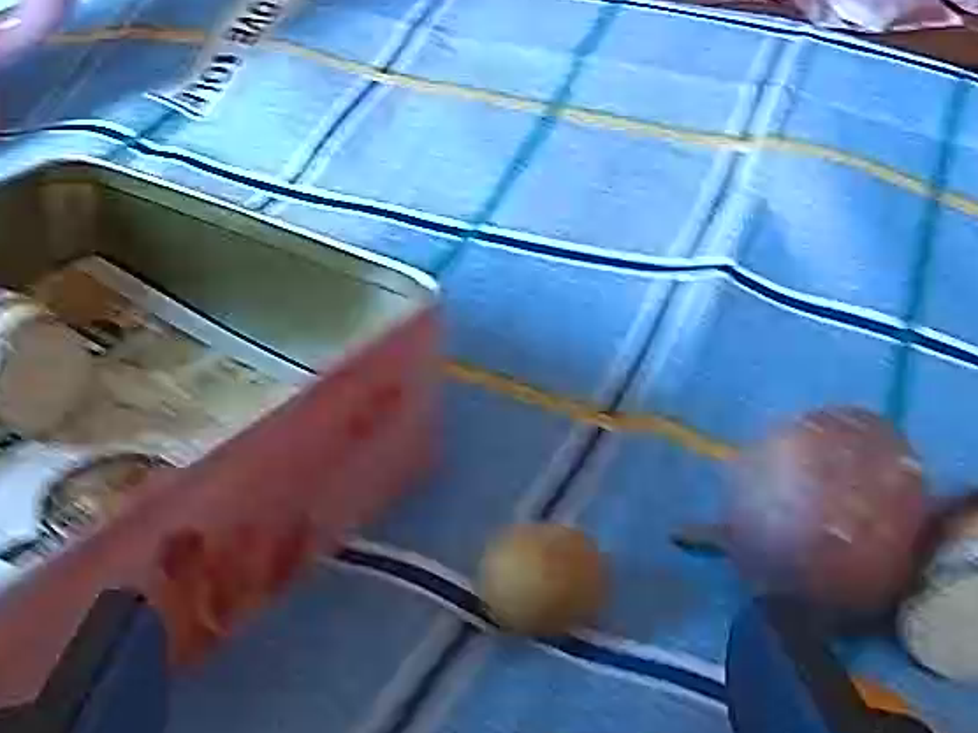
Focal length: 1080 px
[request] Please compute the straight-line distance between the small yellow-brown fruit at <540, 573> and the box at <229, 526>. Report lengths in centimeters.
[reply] around 6.3 centimeters
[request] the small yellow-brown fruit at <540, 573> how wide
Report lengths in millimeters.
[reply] around 26 millimeters
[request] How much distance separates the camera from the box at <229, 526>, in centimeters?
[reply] around 20.6 centimeters
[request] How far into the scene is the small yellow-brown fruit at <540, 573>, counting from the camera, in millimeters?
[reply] around 214 millimeters
